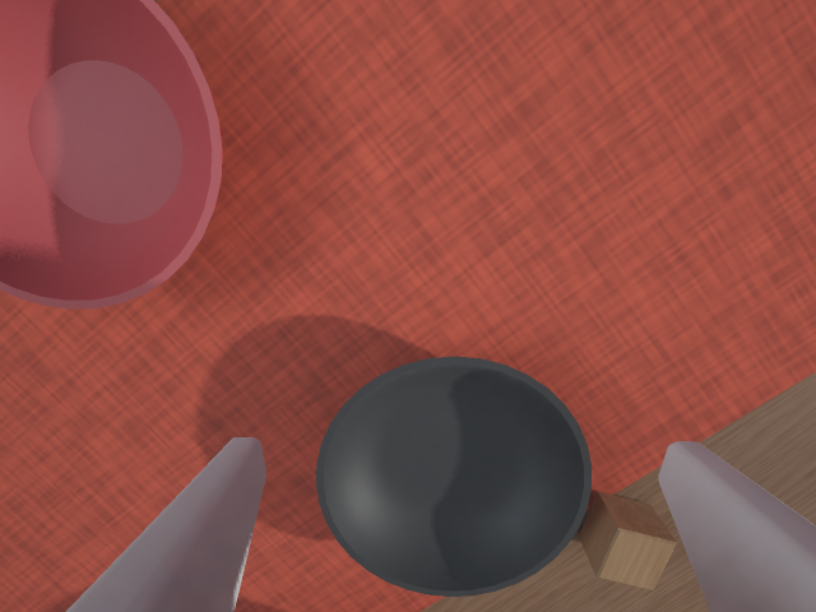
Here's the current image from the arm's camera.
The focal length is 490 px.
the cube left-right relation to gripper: right
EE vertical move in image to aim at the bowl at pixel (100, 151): up
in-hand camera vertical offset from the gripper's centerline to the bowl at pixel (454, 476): 0.081 metres down
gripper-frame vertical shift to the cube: 0.089 metres down
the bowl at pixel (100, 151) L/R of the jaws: left
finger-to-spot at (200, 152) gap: 0.139 metres
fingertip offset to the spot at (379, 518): 0.026 metres to the left, 0.096 metres down and 0.060 metres forward
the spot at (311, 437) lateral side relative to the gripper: left
